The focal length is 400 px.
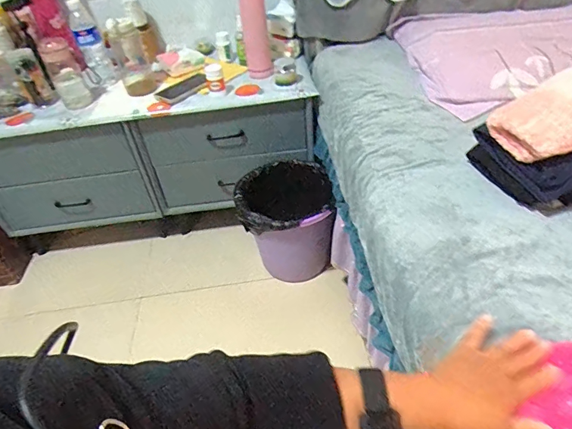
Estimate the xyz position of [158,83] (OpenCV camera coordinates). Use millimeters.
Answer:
(-371, -381, 1179)

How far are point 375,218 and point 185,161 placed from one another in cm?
69.8

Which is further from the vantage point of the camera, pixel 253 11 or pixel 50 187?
pixel 50 187

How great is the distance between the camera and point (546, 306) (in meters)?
0.49

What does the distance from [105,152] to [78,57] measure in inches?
10.27

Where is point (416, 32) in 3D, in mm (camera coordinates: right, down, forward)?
(349, -488, 1083)

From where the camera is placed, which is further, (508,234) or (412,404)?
(508,234)

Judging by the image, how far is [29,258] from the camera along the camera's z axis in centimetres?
134.2

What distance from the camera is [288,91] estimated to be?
108.6 centimetres

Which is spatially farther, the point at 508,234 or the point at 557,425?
the point at 508,234

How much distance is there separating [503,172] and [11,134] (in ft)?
3.85

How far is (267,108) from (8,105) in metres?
0.76

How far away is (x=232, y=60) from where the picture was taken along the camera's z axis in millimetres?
1232

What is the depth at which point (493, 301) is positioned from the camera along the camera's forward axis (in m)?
0.50

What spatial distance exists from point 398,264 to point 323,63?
74.4cm

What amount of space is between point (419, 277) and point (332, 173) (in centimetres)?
48.6

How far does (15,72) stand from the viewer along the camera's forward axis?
1.04 meters

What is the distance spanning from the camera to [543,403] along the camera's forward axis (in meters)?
0.40

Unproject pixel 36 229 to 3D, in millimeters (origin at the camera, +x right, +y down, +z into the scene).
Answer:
(-801, 47, 1295)

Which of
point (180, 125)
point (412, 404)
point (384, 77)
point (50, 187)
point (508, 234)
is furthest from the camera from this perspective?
point (50, 187)

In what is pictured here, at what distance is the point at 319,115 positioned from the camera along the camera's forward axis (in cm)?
108.8

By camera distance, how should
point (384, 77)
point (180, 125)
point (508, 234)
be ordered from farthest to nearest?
point (180, 125) > point (384, 77) > point (508, 234)

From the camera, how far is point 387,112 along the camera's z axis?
33.55 inches
